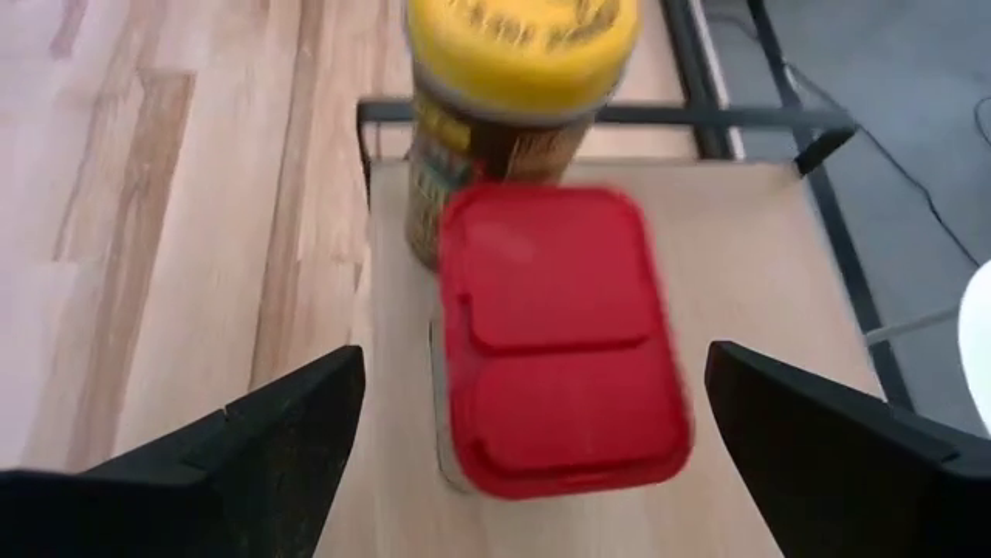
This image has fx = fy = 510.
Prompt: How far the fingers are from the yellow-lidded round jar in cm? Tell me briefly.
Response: 6.2 cm away.

